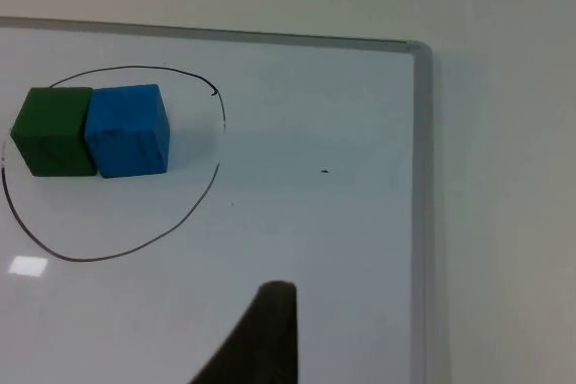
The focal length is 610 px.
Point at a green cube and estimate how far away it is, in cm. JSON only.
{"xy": [51, 121], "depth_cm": 44.6}
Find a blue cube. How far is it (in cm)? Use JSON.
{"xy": [126, 135], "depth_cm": 44.1}
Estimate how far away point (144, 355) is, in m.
0.383
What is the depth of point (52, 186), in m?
0.473
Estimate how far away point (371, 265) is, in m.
0.422
